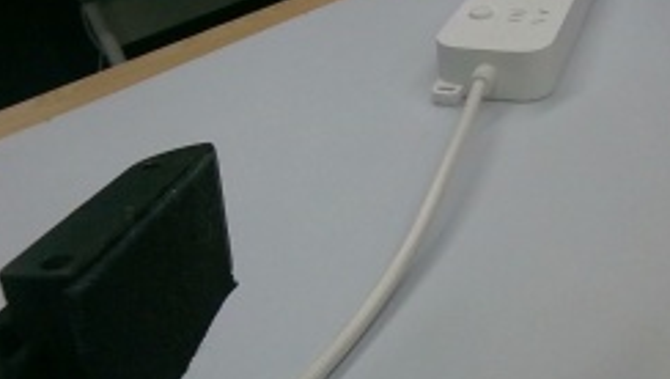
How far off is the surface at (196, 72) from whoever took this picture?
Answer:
44.6 cm
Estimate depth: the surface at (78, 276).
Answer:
6.9 cm
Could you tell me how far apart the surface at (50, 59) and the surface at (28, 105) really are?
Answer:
135.3 cm
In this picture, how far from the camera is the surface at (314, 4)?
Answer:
56.4 cm
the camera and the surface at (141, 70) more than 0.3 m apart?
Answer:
Yep
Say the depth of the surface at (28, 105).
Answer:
50.7 cm
